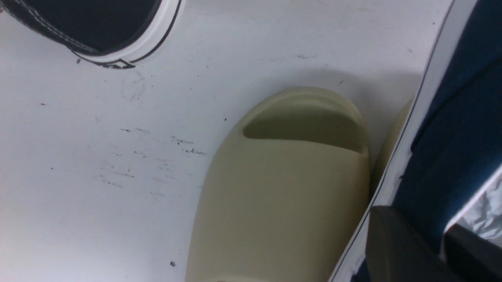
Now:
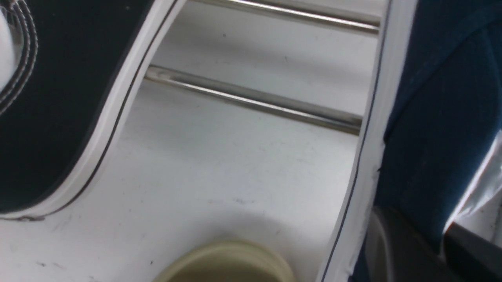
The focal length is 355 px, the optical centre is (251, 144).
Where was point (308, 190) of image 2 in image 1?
[371, 37]
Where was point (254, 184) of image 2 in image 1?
[315, 38]
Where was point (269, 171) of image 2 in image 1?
[329, 24]
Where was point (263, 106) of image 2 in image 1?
out of view
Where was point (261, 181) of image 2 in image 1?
[322, 34]
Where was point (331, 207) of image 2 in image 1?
[396, 51]
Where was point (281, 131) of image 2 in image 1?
out of view
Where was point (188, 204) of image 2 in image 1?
[251, 65]
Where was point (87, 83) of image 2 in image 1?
out of view
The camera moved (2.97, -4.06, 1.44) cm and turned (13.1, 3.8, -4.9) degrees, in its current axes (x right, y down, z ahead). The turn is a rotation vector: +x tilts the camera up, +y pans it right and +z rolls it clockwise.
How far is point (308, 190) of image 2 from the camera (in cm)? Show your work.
Match in image 1: (371, 37)
Lens distortion: small
Without the rotation = (371, 37) rotated by (-13.1, -3.8, 4.9) degrees = (346, 131)
Shift in y = 131 - 190 = -59 px
Pixels from centre = 131 - 144 = -13 px
Depth = (focal length × move down - pixels from centre × move ahead) / shift = (355 × (-4.06) - (-13) × 1.44) / (-59) = (-1441.3 - (-18.72)) / (-59) = -1422.58 / (-59) = 24.1 cm
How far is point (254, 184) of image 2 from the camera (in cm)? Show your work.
Match in image 1: (315, 38)
Lens distortion: small
Without the rotation = (315, 38) rotated by (-13.1, -3.8, 4.9) degrees = (294, 127)
Shift in y = 127 - 184 = -57 px
Pixels from centre = 127 - 144 = -17 px
Depth = (focal length × move down - pixels from centre × move ahead) / shift = (355 × (-4.06) - (-17) × 1.44) / (-57) = (-1441.3 - (-24.48)) / (-57) = -1416.82 / (-57) = 24.9 cm
